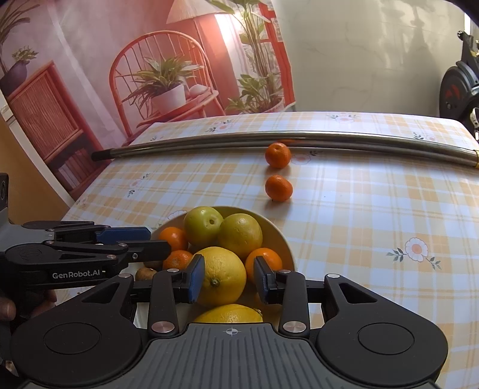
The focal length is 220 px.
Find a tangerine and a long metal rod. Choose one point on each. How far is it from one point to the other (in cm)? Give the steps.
Tangerine: pixel (278, 188), depth ~ 26.7 cm
Long metal rod: pixel (340, 141), depth ~ 30.3 cm
Offset across the image ~ 13.7 cm
Depth offset = 30.3 - 26.7 = 3.6 cm
Total distance = sqrt(offset across the image**2 + depth offset**2) = sqrt(13.7**2 + 3.6**2) = 14.2 cm
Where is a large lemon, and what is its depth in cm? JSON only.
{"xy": [225, 272], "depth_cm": 16.4}
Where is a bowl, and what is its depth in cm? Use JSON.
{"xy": [273, 239], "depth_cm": 21.9}
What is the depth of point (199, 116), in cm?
86.8
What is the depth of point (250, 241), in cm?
21.1
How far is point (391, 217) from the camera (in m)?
0.213
